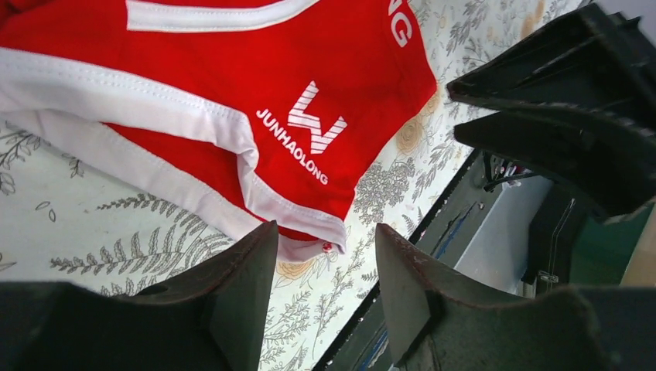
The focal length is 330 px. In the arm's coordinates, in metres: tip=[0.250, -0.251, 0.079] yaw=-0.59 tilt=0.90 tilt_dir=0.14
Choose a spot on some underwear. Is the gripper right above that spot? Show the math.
Underwear: at (271, 70)
Spot straight below the gripper: (261, 201)
Gap right in the picture ≈ 0.012 m
Gap up in the picture ≈ 0.070 m
Picture right, in the arm's axes = (cos(yaw), sin(yaw)) = (cos(-0.59), sin(-0.59)) = (0.831, -0.556)
Picture up, in the arm's axes = (-sin(yaw), cos(yaw)) = (0.556, 0.831)
Move = gap right × picture right + gap up × picture up = 0.012 × (0.831, -0.556) + 0.070 × (0.556, 0.831) = (0.049, 0.051) m
Goal = tip + move = (0.250, -0.251) + (0.049, 0.051) = (0.299, -0.200) m
Length of the move = √(0.049² + 0.051²) = 0.071 m
Lined up (within 0.02 m)? 0.071 ≥ 0.02, so no
